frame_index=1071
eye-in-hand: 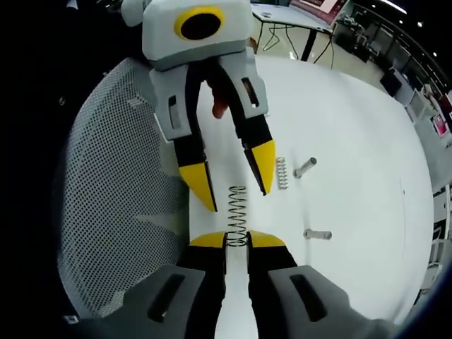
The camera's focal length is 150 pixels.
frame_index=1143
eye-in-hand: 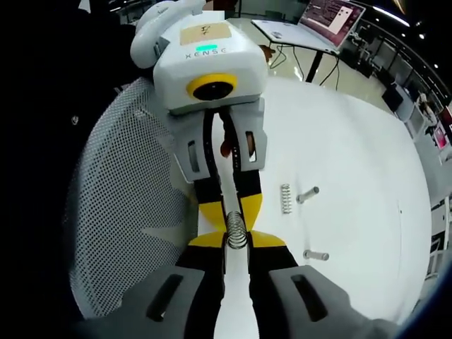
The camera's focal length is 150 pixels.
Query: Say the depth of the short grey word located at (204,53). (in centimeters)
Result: 5.3 cm.
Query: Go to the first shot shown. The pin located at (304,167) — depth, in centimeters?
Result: 20.0 cm.
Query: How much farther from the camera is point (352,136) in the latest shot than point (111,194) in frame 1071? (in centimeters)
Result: 19.3 cm.
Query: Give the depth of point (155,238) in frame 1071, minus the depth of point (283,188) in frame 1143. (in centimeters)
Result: -6.9 cm.
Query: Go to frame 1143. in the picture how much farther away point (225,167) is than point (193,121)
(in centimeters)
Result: 16.0 cm.
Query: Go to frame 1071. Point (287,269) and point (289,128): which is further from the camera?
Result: Point (289,128).
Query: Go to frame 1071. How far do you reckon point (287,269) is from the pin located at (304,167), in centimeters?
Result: 17.4 cm.
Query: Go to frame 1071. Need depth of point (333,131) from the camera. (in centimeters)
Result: 27.2 cm.
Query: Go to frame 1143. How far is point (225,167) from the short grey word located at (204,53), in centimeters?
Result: 22.7 cm.
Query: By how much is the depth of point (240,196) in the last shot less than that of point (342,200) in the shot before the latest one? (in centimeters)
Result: 8.2 cm.
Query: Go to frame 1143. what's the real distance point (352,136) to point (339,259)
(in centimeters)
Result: 33.8 cm.
